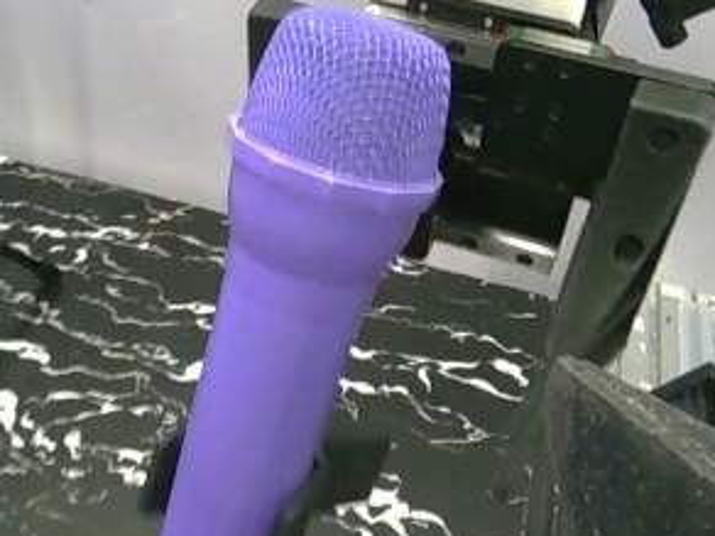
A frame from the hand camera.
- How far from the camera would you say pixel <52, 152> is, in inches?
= 32.6
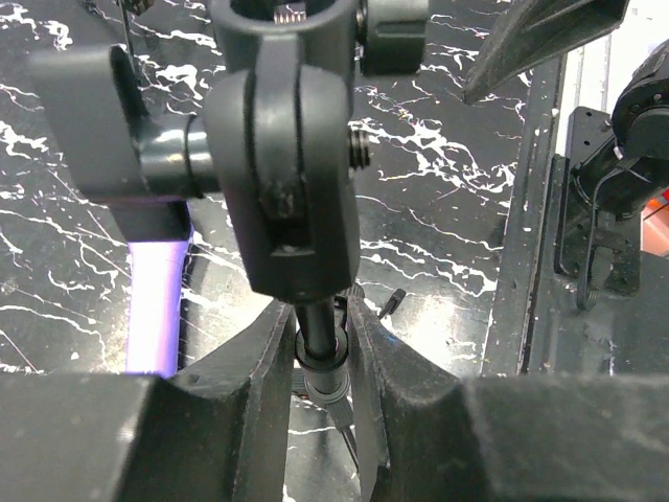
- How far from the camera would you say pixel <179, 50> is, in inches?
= 16.9
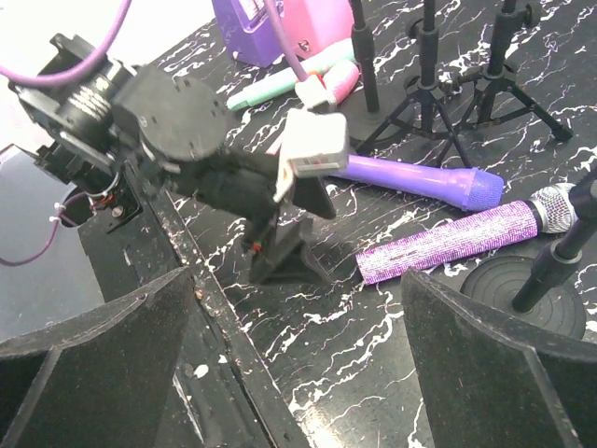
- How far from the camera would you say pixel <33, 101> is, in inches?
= 10.1
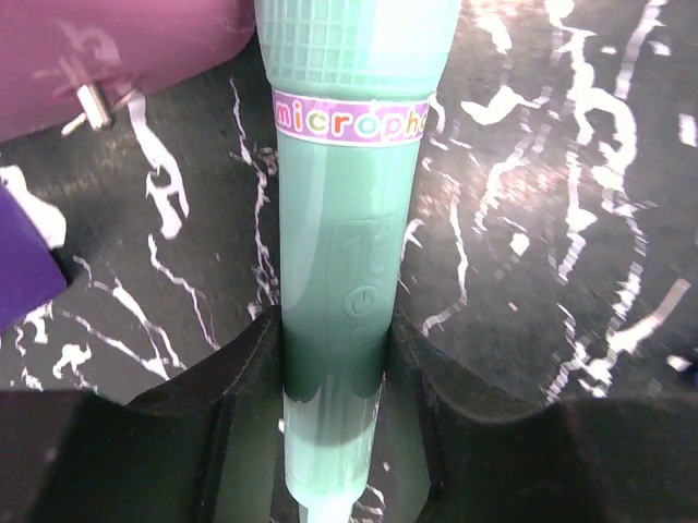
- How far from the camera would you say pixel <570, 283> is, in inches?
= 6.1
